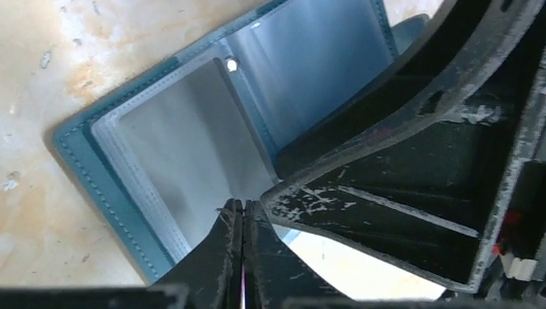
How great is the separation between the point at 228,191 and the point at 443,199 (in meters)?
0.09

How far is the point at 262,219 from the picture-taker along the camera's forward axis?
0.415 feet

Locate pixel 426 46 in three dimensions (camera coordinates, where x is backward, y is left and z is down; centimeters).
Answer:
(-17.3, -5.8, -4.1)

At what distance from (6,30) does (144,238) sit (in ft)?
0.28

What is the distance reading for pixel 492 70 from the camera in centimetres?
11.9

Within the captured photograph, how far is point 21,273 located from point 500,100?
0.522ft

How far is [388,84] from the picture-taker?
183 millimetres

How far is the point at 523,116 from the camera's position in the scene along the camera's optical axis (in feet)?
0.40

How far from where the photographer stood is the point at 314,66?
201mm

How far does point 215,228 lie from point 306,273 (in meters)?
0.04

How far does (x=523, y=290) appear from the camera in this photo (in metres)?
0.33

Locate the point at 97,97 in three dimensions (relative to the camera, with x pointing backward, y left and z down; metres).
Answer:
(-0.160, 0.065, -0.021)

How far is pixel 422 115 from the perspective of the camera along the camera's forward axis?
136 mm

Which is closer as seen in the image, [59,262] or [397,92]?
[59,262]

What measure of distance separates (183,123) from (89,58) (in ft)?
0.14

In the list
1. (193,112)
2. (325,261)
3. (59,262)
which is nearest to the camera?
(59,262)

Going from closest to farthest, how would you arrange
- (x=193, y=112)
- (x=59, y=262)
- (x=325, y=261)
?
1. (x=59, y=262)
2. (x=193, y=112)
3. (x=325, y=261)

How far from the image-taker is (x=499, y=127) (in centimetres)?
13.3

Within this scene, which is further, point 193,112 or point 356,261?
point 356,261

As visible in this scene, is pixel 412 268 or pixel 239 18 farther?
pixel 239 18

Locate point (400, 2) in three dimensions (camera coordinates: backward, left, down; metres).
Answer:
(-0.270, -0.076, -0.091)

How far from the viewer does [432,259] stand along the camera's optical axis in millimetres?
159
